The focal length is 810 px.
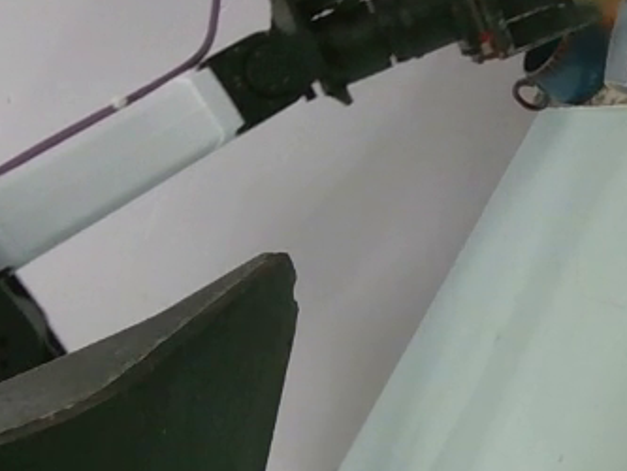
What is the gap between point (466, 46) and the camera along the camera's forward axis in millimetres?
604

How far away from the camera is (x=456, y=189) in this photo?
91.7 centimetres

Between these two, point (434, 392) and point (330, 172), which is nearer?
point (434, 392)

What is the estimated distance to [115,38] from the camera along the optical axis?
839 millimetres

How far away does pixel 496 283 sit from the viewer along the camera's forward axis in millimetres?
745

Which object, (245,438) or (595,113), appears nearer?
(245,438)

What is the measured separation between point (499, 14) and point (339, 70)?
0.126 metres

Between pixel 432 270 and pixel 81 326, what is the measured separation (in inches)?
14.30

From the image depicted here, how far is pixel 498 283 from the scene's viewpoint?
2.443 ft

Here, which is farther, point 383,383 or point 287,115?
point 383,383

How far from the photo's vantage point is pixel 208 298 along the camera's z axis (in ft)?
0.410

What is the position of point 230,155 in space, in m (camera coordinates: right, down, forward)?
(-0.080, -0.084, 0.874)

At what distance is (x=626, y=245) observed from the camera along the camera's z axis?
0.576m

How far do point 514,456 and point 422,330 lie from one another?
0.887 feet

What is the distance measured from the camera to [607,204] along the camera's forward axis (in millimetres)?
629

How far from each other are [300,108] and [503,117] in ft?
0.760

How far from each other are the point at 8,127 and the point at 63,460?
31.95 inches

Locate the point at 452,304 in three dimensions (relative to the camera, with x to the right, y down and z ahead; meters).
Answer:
(0.141, 0.069, 0.812)

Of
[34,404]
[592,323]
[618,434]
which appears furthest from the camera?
[592,323]

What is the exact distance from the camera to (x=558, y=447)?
54.2 centimetres

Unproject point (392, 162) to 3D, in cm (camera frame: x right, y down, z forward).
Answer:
(8.9, -8.0, 90.1)

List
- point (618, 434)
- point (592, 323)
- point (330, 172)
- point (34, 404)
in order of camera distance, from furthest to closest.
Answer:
point (330, 172), point (592, 323), point (618, 434), point (34, 404)

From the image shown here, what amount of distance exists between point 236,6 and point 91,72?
15.2 cm
